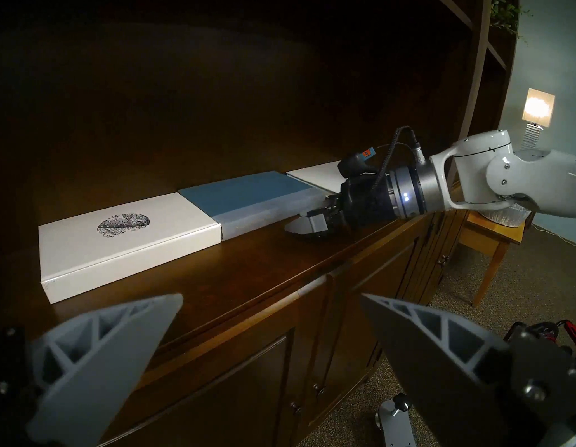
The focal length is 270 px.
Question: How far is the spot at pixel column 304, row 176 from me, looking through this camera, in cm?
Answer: 64.8 cm

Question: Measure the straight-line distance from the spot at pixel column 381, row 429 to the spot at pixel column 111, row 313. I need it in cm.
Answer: 102.2 cm

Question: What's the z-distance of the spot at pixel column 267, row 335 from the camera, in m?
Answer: 0.327 m

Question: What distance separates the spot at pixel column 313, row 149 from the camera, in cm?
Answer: 71.6 cm

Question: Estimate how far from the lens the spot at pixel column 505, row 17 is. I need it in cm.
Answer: 71.2 cm

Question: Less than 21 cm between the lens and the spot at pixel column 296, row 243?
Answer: No

